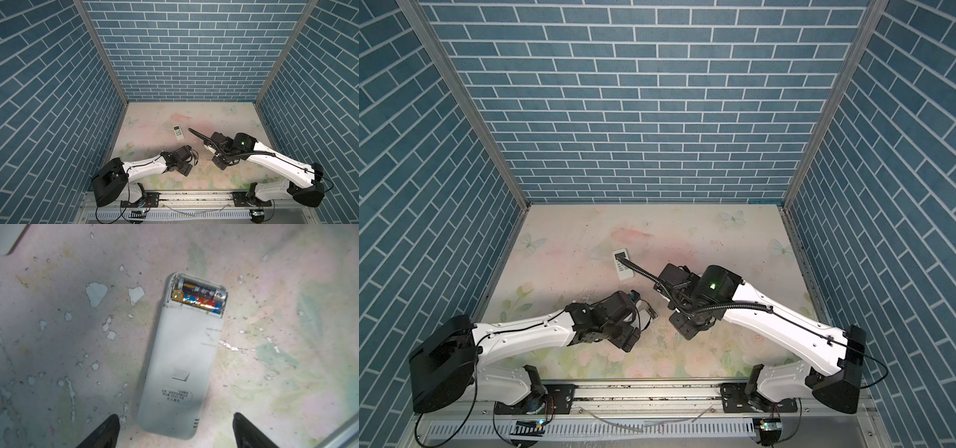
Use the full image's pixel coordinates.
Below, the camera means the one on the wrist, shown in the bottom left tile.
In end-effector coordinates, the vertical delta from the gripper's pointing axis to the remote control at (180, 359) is 1.2 inches up.
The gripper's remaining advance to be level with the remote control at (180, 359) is 1.1 inches.
